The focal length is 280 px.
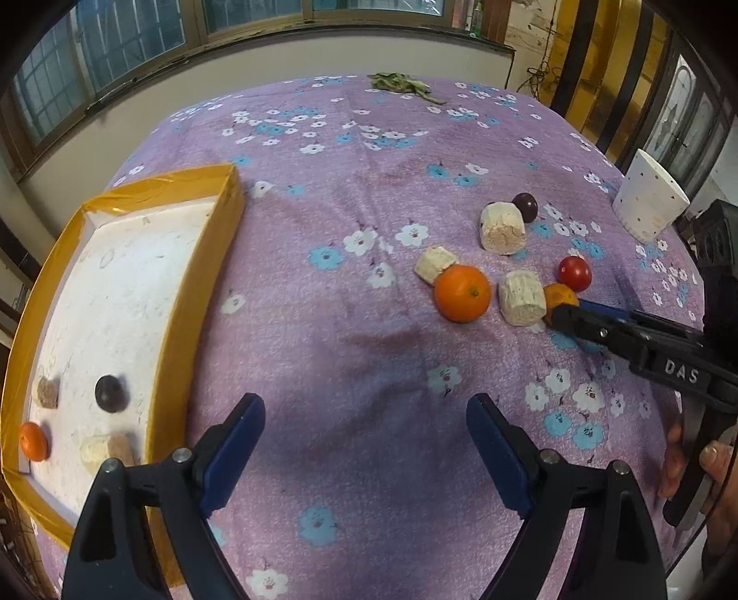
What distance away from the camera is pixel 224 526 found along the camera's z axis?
11.2 cm

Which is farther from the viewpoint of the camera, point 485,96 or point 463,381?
point 485,96

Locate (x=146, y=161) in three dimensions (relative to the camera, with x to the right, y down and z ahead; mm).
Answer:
(-339, -243, 292)

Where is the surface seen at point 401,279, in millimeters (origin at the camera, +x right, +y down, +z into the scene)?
(25, -25, 187)

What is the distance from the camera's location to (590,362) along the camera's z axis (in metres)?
0.160

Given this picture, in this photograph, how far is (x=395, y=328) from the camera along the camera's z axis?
0.170m

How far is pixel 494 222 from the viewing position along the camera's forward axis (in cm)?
18.2

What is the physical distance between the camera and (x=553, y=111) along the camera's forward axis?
429mm

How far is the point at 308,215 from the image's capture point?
0.705ft

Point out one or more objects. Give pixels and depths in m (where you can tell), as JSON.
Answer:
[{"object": "yellow-rimmed tray", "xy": [185, 296], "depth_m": 0.140}, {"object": "dark plum", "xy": [111, 393]}, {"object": "white dotted cup", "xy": [648, 201]}, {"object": "purple flowered cloth", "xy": [351, 231], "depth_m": 0.206}]

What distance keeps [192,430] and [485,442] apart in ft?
0.514

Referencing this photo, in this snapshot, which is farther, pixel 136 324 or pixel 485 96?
pixel 485 96

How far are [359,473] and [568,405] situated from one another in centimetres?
14.1

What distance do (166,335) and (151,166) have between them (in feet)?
1.134

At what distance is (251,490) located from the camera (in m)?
0.124

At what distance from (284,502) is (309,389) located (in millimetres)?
66

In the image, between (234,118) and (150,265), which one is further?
(234,118)

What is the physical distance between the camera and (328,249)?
19.9 centimetres
